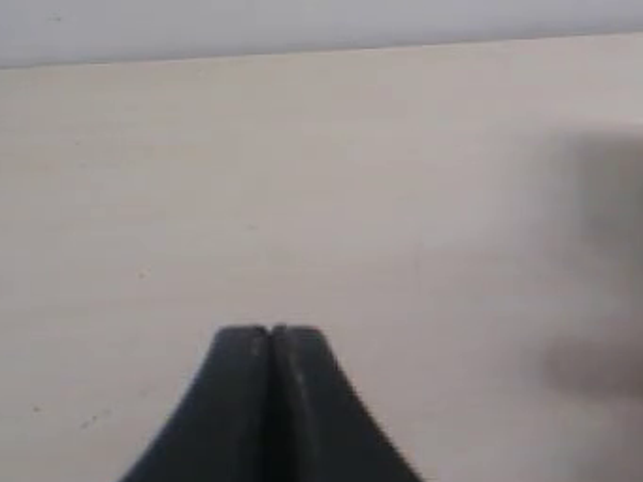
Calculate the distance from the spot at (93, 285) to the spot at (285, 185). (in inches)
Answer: About 5.3 inches
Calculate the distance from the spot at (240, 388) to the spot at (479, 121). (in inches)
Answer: About 21.0 inches
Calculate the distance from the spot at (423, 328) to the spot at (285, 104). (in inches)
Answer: About 9.3 inches
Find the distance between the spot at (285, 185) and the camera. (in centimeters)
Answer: About 53.9 centimeters
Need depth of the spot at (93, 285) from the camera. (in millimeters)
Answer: About 458 millimeters
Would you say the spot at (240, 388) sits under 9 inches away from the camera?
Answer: Yes
